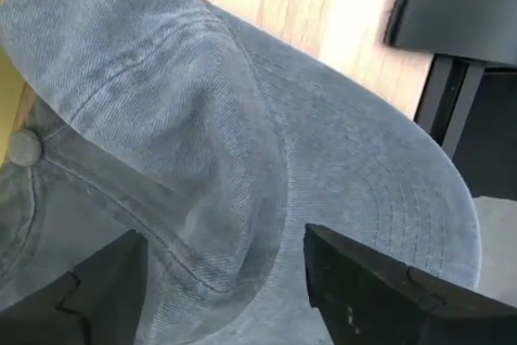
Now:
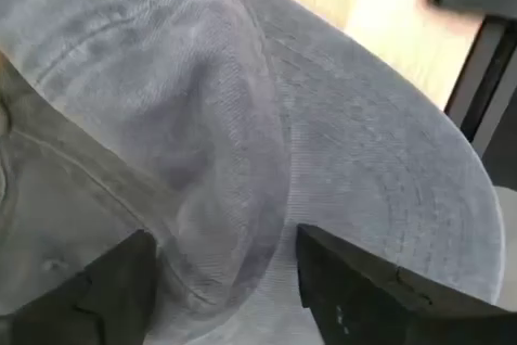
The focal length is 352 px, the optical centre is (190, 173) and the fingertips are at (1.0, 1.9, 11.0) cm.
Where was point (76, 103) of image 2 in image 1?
[101, 134]
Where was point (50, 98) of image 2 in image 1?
[82, 131]
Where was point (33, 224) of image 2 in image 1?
[58, 241]
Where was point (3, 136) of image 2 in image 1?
[36, 163]
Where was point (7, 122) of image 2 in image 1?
[40, 151]
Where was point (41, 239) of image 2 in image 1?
[65, 254]
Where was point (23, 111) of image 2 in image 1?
[54, 141]
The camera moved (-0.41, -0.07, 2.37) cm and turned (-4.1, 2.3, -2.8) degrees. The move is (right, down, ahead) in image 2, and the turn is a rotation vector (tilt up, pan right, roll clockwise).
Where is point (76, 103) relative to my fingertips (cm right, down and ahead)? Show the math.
Same point in image 1: (101, 134)
Lens distortion: small
Corrected for the turn = (101, 134) rotated by (4.1, -2.3, 2.8) degrees = (87, 103)
Shift in x = 87 - 76 = 11 px
Pixels from centre = 87 - 190 = -103 px
Depth = (focal length × move right - pixels from centre × move ahead) / shift = (352 × (-0.41) - (-103) × 2.37) / 11 = (-144.32 - (-244.11)) / 11 = 99.79 / 11 = 9.1 cm
Right of the camera = (x - centre x) × depth / focal length = (76 - 190) × 9.1 / 352 = -2.9 cm
Down from the camera = (y - centre y) × depth / focal length = (103 - 173) × 9.1 / 352 = -1.8 cm
From the fingertips = (right, down, depth) - fingertips = (-2.9, -1.8, 9.1) - (1.0, 1.9, 11.0) = (-3.9, -3.7, -1.9) cm
If I closed now, would that point be between the fingertips? no
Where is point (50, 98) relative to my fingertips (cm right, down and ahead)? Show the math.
Same point in image 1: (82, 131)
Lens distortion: too large to triangulate
Depth by eye ≈ 9.3 cm
Right of the camera = (x - centre x) × depth / focal length = (50 - 190) × 9.3 / 352 = -3.7 cm
Down from the camera = (y - centre y) × depth / focal length = (98 - 173) × 9.3 / 352 = -2.0 cm
From the fingertips = (right, down, depth) - fingertips = (-3.7, -2.0, 9.3) - (1.0, 1.9, 11.0) = (-4.7, -3.9, -1.7) cm
If I closed now, would that point be between the fingertips? no
